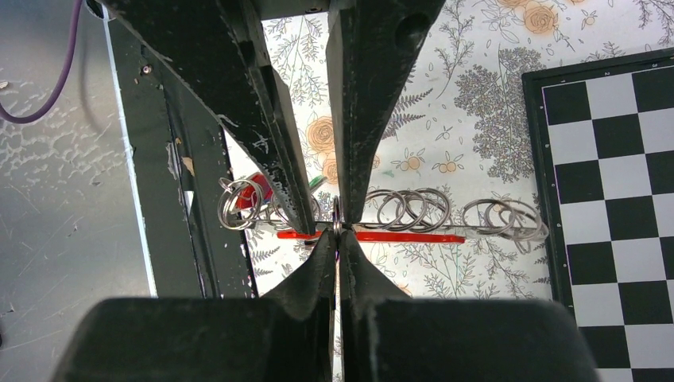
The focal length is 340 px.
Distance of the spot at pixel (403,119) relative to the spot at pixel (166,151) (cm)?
It's about 27.6 cm.
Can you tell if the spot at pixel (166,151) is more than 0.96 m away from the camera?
No.
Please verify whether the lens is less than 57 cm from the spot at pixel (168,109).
Yes.
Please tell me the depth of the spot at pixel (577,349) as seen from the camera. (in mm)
The spot at pixel (577,349) sits about 31 mm away.
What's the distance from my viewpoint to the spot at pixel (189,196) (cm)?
The spot at pixel (189,196) sits about 39.7 cm away.
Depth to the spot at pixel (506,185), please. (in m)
It's about 0.330 m away.
